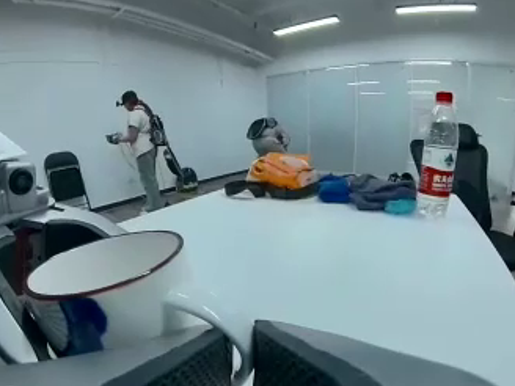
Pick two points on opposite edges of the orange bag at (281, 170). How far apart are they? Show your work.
True span ≈ 16.2 cm
Opposite edges: (251, 167), (316, 174)
Span in the image = sqrt((316 - 251)^2 + (174 - 167)^2) = 65 px
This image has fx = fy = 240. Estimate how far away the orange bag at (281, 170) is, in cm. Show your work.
Distance from the camera = focal length * true span / span in the image = 240 * 16.2 / 65 = 59.8 cm
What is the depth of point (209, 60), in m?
4.54
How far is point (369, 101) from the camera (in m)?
4.30
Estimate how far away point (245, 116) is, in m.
5.60
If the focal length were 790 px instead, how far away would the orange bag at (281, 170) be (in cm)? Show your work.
Distance from the camera = focal length * true span / span in the image = 790 * 16.2 / 65 = 196.9 cm
